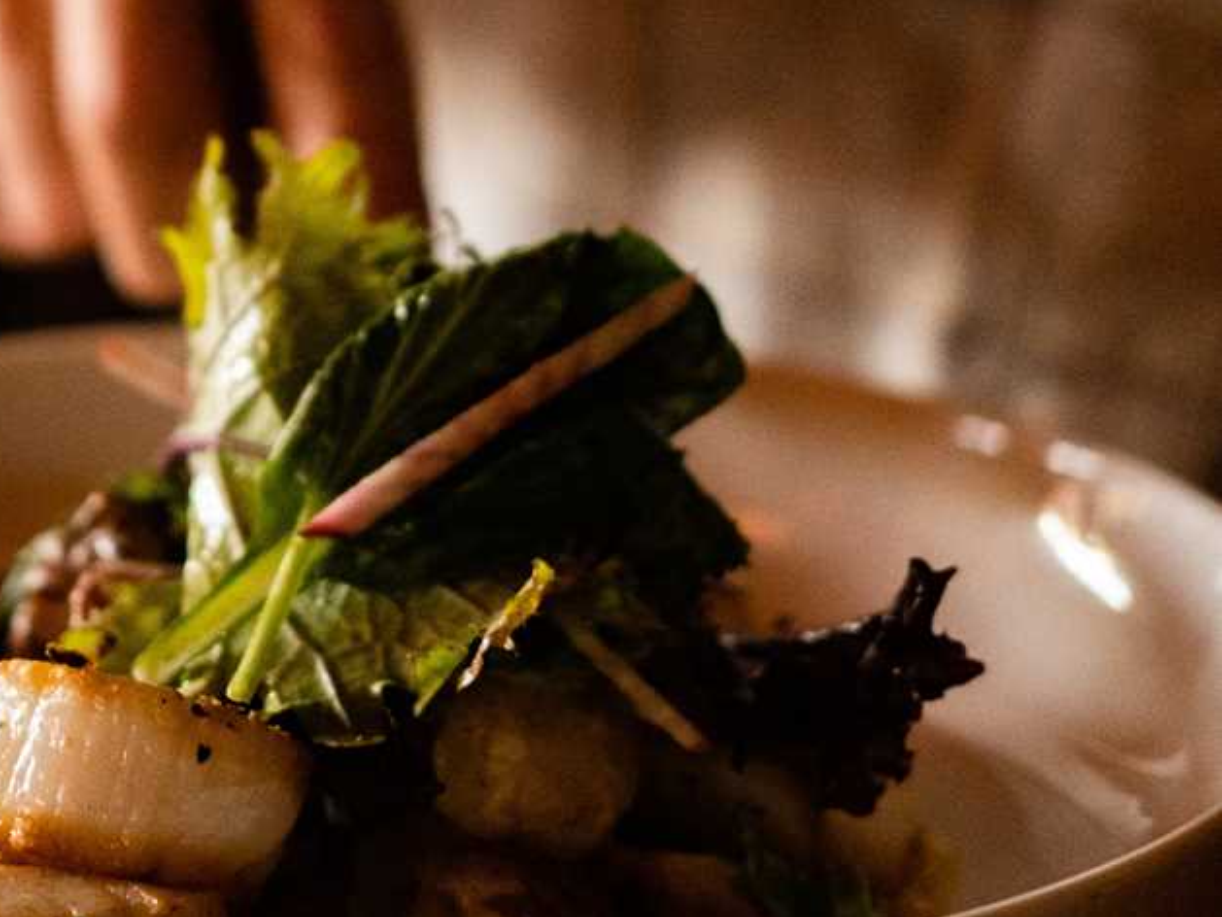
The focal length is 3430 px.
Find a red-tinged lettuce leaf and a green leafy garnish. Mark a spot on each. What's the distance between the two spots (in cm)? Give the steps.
Red-tinged lettuce leaf: pixel (271, 319), depth ≈ 42.8 cm
Green leafy garnish: pixel (379, 397), depth ≈ 41.0 cm
Offset across the image ≈ 1.6 cm
Depth offset = 42.8 - 41.0 = 1.8 cm
Straight-line distance = sqrt(offset across the image^2 + depth offset^2) = sqrt(1.6^2 + 1.8^2) = 2.4 cm
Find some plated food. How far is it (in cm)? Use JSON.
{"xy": [381, 653], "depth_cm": 39.3}
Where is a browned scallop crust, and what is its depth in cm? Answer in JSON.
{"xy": [119, 780], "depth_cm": 36.3}
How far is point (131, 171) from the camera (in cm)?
54.4
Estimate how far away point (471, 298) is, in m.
0.411
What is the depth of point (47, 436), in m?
0.525
